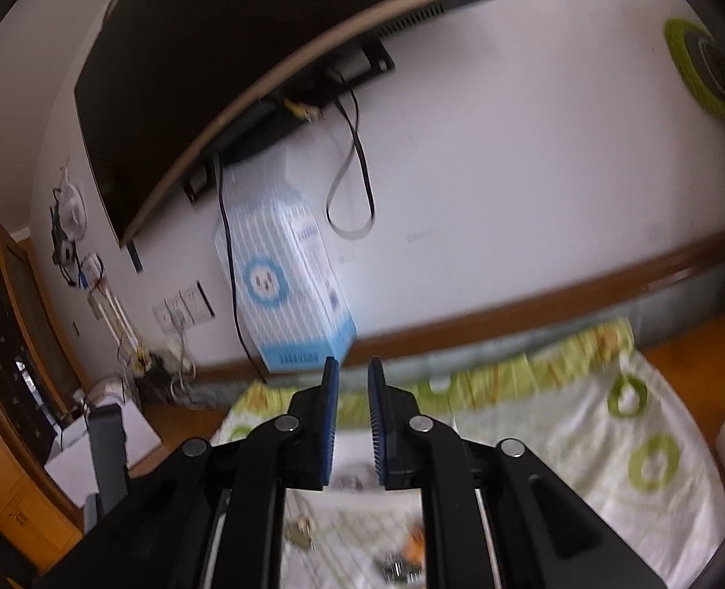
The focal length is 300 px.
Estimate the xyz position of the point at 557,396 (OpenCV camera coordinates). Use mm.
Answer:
(254, 132, 309)

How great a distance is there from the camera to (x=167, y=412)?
2.456ft

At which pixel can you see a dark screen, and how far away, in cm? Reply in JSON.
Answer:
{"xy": [200, 89], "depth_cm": 29.4}

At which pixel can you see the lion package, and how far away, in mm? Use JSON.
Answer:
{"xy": [282, 286], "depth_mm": 408}

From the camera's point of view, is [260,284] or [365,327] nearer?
[260,284]

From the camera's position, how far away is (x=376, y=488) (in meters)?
0.301

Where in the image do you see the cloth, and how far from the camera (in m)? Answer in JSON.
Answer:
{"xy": [572, 441], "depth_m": 0.239}

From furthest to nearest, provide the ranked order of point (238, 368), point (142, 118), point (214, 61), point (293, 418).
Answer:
point (238, 368) > point (142, 118) > point (214, 61) > point (293, 418)

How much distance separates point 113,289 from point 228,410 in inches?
23.92

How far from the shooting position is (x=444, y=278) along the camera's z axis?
42.0cm

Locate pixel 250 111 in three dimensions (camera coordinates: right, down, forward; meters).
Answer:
(-0.135, -0.226, 0.296)

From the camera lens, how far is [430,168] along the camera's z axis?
0.367 m

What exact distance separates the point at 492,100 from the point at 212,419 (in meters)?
0.854

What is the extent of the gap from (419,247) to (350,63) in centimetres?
27.5

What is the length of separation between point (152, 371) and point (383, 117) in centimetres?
92.1

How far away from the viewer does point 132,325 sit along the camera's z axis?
0.774m

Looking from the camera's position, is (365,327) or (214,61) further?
(365,327)

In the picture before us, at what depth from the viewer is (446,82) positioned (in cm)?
30.9

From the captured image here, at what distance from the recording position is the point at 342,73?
30.6 centimetres

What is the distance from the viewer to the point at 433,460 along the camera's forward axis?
6.3 cm
